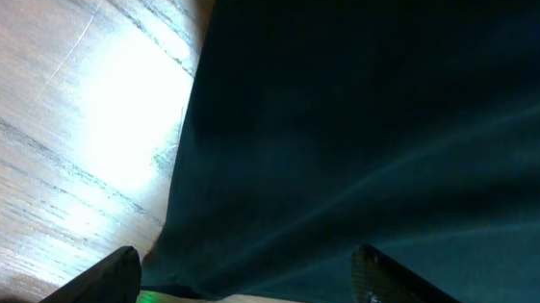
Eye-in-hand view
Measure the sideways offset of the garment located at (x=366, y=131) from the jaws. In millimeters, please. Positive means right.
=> 53
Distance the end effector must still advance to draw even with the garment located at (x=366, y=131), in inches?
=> 2.2
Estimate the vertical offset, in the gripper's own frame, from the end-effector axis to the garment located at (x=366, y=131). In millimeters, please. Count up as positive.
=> 21
